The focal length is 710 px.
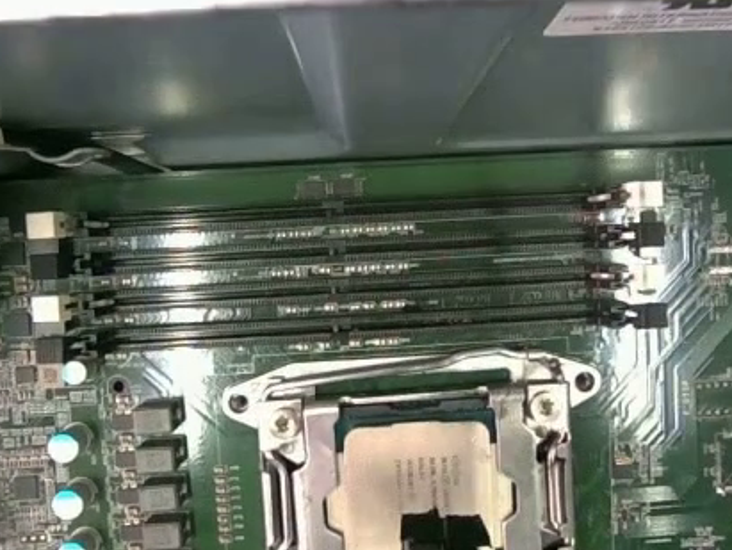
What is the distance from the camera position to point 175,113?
143 millimetres

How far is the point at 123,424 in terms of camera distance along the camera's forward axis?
0.196 meters

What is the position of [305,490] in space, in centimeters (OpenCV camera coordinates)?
(-1.6, 5.8, 19.0)

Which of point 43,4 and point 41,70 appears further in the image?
point 41,70

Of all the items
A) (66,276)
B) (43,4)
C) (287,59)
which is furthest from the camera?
(66,276)

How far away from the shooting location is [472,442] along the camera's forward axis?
18.7cm

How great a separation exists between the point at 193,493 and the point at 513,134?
0.129m

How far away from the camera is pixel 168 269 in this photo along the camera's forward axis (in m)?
0.192

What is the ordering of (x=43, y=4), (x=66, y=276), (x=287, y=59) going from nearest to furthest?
(x=43, y=4) < (x=287, y=59) < (x=66, y=276)

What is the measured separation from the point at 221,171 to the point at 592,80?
10.6cm

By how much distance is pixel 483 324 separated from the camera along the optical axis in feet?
0.632

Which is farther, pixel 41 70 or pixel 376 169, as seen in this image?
pixel 376 169

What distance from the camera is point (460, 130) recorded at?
0.157 metres

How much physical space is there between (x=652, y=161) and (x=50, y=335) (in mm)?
165

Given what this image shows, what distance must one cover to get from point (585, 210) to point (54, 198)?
144 mm

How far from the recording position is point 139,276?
19.2cm

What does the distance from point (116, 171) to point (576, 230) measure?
0.412 ft

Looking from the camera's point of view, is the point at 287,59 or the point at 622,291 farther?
the point at 622,291

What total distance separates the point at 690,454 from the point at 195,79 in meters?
0.166

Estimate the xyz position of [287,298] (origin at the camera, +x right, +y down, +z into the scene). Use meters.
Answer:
(-0.021, 0.006, 0.192)

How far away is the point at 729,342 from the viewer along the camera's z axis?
0.635 feet

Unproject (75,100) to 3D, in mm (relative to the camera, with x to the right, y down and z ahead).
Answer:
(-54, -32, 133)

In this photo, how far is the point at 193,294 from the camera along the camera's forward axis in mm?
193
